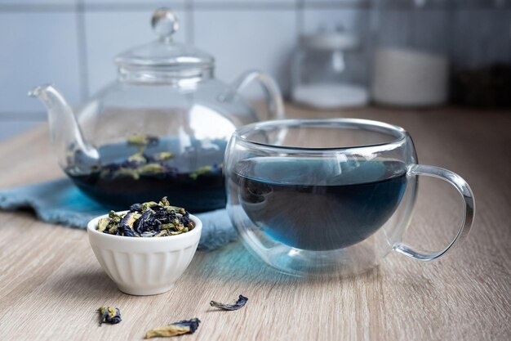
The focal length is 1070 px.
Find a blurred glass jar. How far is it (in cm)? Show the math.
Position in the image: (329, 70)
Opposite edges: (328, 32), (330, 108)
Span in the image = sqrt((330 - 328)**2 + (108 - 32)**2) = 76 px
Actual span ~ 8.9 cm
Distance = focal length * actual span / span in the image = 1070 * 8.9 / 76 = 125.3 cm
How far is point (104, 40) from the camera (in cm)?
131.9
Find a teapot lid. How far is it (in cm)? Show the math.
Position in the image: (164, 49)
Opposite edges: (115, 57), (213, 58)
Span in the image = sqrt((213 - 115)**2 + (58 - 57)**2) = 98 px
Actual span ~ 7.0 cm
Distance = focal length * actual span / span in the image = 1070 * 7.0 / 98 = 76.4 cm
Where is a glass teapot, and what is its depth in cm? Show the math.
Position in the image: (154, 126)
Opposite edges: (59, 160), (274, 82)
Span in the image = sqrt((274 - 59)**2 + (160 - 82)**2) = 229 px
Actual span ~ 16.1 cm
Distance = focal length * actual span / span in the image = 1070 * 16.1 / 229 = 75.2 cm
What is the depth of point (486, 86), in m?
1.228
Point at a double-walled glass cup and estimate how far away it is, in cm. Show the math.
Position in the image: (327, 195)
Opposite edges: (227, 185), (472, 204)
Span in the image = sqrt((472 - 227)**2 + (204 - 185)**2) = 246 px
Actual span ~ 14.5 cm
Distance = focal length * actual span / span in the image = 1070 * 14.5 / 246 = 63.1 cm
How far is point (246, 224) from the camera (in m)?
0.649
